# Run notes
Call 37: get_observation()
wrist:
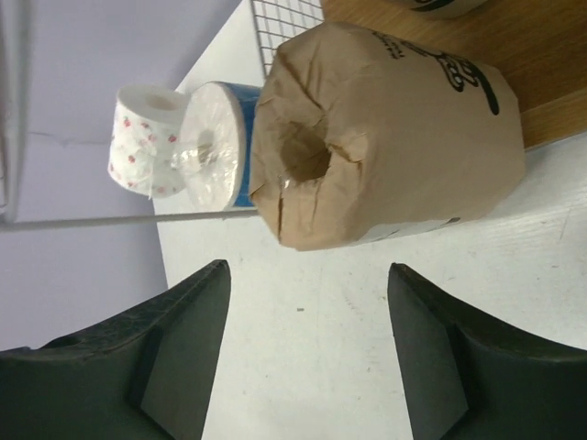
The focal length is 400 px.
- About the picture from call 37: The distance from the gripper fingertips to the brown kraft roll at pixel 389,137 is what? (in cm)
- Roughly 5.8 centimetres.
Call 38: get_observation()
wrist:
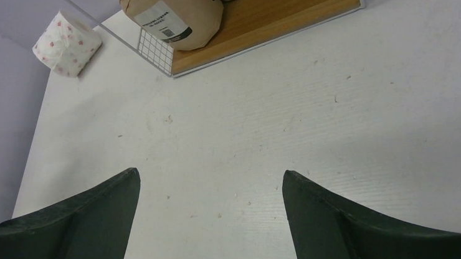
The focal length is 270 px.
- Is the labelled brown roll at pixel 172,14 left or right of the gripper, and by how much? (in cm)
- 5.6 centimetres left, approximately.
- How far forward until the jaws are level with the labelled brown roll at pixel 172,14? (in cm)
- Roughly 28.7 centimetres.
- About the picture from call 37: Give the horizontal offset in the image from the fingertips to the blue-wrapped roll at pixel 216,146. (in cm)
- About 7.2 centimetres left, I think.
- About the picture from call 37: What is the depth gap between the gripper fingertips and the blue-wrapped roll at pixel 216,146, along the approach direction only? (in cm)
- 15.6 centimetres.
